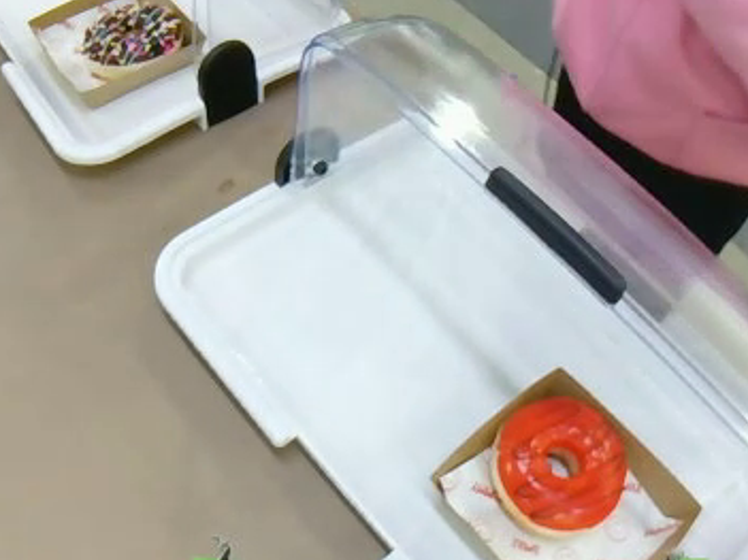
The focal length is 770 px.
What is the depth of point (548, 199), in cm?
39.2
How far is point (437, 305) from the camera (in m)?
0.574
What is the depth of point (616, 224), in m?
0.395
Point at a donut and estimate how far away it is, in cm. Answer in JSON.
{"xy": [557, 467], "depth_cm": 50.1}
